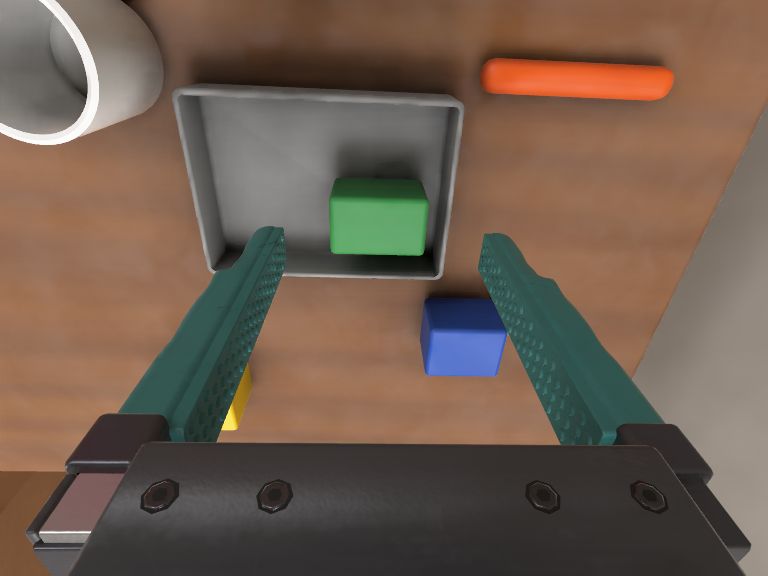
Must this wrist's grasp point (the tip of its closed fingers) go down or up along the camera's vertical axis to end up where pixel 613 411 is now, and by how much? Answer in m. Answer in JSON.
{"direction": "down", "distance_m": 0.042}

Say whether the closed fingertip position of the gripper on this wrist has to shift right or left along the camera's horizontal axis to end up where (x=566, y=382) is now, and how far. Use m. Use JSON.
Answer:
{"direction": "right", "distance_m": 0.043}

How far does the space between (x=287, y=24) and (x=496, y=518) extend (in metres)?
0.228

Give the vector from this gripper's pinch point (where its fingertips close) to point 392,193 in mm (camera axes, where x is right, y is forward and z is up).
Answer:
(4, 45, 33)

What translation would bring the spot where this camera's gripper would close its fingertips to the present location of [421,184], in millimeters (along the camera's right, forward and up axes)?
(21, 62, 43)

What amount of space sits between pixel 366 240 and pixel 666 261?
212mm

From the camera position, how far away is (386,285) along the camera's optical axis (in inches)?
11.03

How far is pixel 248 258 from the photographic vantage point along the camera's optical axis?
0.135 meters

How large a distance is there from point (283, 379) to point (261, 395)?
0.088 ft

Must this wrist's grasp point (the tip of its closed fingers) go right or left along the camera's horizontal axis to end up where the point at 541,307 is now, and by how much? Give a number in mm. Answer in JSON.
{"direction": "right", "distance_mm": 46}

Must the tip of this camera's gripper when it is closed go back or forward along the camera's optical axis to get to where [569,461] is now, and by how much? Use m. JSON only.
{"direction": "back", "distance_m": 0.106}

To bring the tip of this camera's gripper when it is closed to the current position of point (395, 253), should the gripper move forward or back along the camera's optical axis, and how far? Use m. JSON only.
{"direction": "forward", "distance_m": 0.054}

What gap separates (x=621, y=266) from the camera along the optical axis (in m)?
0.277

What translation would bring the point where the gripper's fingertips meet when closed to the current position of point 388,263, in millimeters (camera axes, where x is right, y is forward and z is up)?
(3, 87, -1)

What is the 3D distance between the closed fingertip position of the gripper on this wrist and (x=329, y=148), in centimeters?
9.3

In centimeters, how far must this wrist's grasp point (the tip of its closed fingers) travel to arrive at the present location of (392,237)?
5.0

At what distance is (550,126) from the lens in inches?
8.99

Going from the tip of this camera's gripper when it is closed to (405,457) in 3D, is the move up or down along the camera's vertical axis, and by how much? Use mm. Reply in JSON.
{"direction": "down", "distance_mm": 42}

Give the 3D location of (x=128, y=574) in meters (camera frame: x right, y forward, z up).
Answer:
(-0.029, 0.046, -0.033)

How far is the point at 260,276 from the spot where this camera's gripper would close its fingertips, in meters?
0.057
